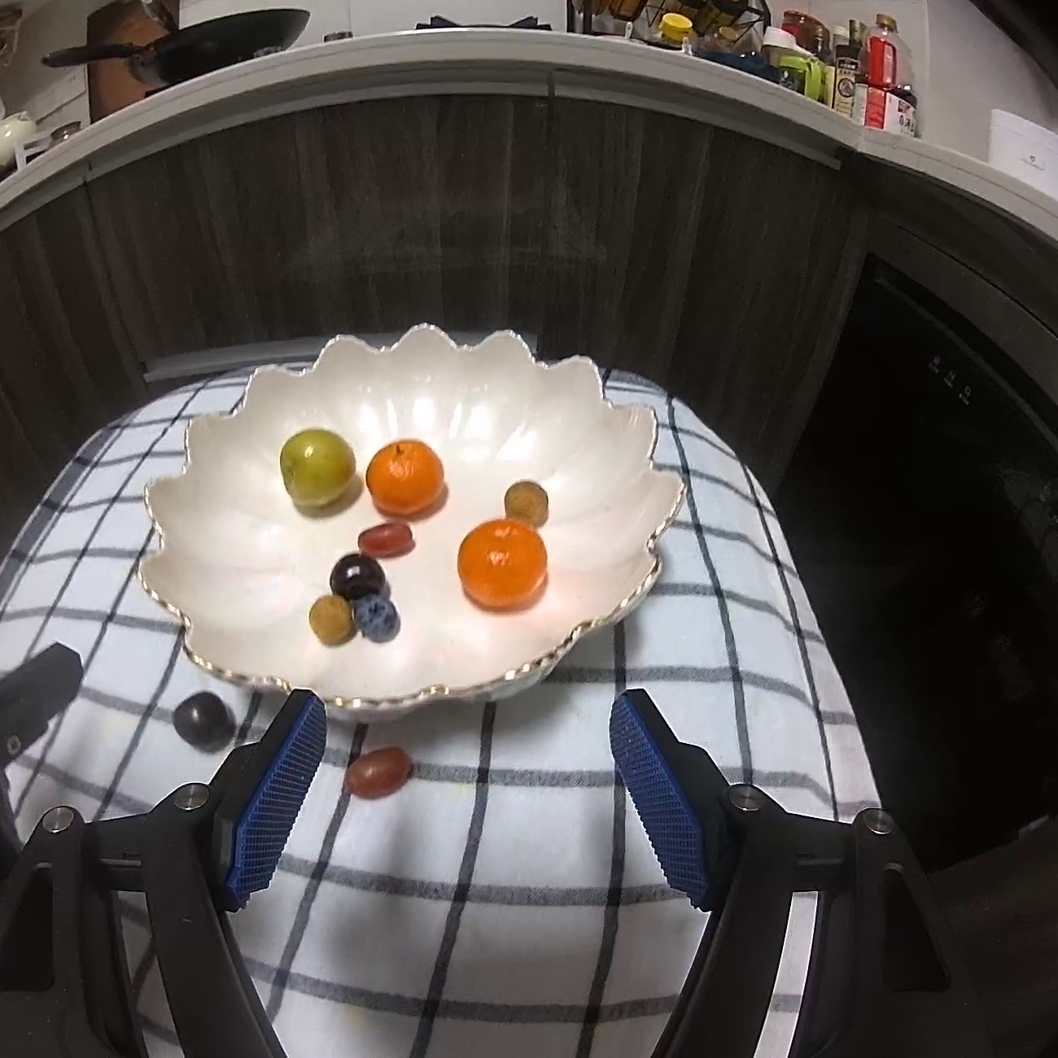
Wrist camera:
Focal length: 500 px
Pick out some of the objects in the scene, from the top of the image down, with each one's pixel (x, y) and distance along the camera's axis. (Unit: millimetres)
1. green jujube fruit: [316, 465]; 281 mm
2. white scalloped bowl: [242, 570]; 268 mm
3. dark purple grape: [356, 576]; 247 mm
4. blueberry: [376, 617]; 240 mm
5. dark purple grape: [203, 720]; 204 mm

